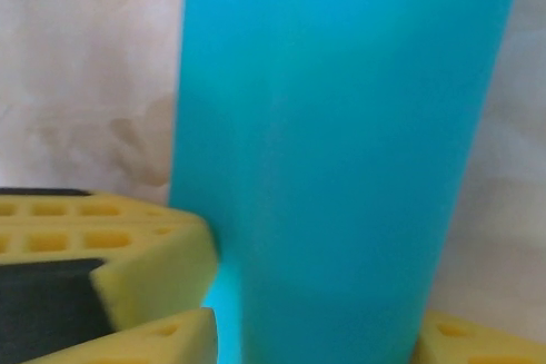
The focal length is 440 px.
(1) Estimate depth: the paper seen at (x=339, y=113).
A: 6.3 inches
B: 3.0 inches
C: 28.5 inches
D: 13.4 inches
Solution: B: 3.0 inches
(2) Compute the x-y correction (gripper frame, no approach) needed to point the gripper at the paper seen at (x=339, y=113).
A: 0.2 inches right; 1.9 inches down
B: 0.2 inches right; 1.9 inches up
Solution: B: 0.2 inches right; 1.9 inches up
